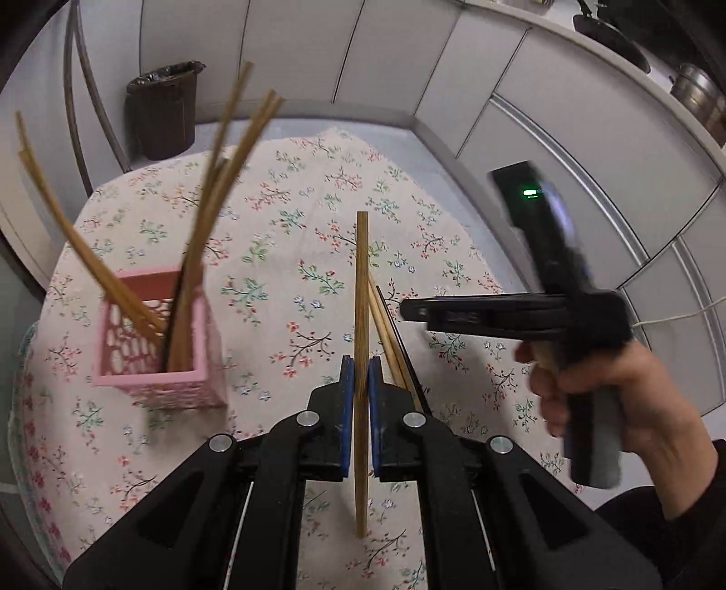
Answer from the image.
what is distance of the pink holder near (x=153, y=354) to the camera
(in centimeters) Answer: That's 19.0 cm.
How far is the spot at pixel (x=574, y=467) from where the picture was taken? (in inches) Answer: 4.6 in, roughly.
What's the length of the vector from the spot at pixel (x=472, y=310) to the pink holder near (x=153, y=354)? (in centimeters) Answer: My estimate is 25.1 cm.
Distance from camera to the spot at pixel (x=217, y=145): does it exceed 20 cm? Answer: no
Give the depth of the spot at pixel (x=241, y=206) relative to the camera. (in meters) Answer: Close to 0.306 m.
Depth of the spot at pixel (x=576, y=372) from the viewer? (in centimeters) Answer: Roughly 11.8 cm from the viewpoint.
